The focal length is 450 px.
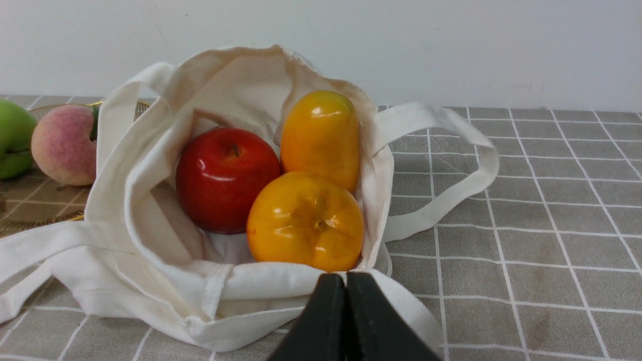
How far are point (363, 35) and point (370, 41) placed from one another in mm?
11

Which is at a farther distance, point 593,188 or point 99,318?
point 593,188

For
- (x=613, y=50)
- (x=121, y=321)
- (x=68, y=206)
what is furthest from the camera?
(x=613, y=50)

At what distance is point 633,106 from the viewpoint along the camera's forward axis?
0.53 metres

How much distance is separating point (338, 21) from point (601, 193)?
311 millimetres

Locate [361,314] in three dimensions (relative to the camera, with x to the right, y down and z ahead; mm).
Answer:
(7, 24, 84)

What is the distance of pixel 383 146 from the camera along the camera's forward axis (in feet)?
0.95

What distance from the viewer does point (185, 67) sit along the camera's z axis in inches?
11.48

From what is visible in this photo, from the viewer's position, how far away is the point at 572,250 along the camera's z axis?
0.34 m

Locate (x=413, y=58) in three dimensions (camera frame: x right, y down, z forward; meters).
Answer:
(0.105, -0.145, 0.520)

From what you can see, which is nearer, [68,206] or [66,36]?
[68,206]

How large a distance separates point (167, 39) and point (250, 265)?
0.39 m

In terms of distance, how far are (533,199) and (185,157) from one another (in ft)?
0.94

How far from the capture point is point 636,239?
0.35 m

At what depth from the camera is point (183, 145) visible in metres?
0.30

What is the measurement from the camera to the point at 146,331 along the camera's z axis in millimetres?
278

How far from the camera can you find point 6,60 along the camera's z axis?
0.57 meters

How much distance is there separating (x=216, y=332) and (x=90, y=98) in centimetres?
45.0

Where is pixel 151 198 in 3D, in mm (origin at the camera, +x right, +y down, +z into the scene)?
(-102, 8, 274)

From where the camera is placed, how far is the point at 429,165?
1.409 feet

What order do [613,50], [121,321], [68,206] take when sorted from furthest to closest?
[613,50]
[68,206]
[121,321]

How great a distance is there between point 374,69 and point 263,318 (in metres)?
0.36

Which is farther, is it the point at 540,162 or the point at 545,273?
the point at 540,162
